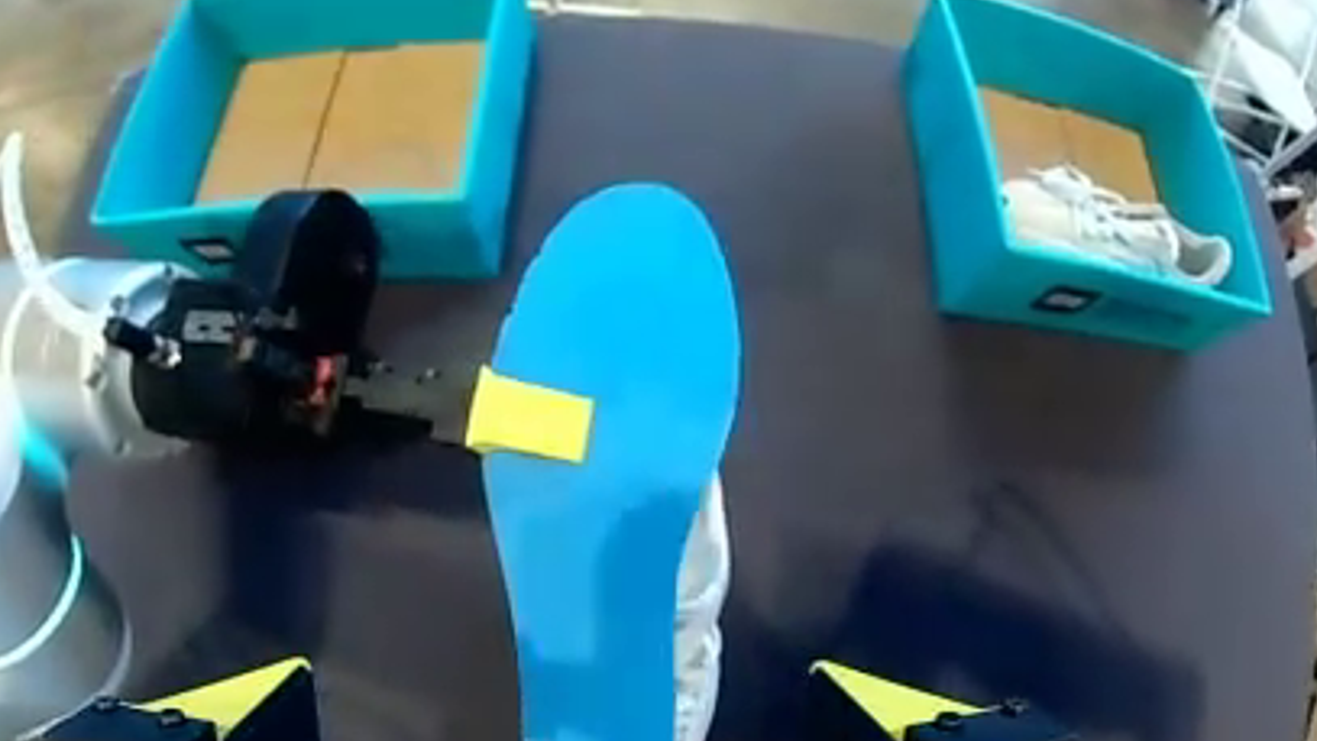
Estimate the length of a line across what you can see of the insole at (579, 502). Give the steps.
Physical span ≈ 7.1 cm
Edges: (487, 486), (691, 522)
Apparent span = √((691 - 487)² + (522 - 486)²) = 207 px
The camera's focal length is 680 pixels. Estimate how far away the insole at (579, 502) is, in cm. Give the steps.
Depth = focal length · physical span / apparent span = 680 · 7.1 / 207 = 23.3 cm
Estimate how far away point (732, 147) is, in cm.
60.6
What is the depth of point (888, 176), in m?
0.59
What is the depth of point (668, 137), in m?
0.61
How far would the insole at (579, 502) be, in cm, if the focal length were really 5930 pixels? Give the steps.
Depth = focal length · physical span / apparent span = 5930 · 7.1 / 207 = 203.4 cm
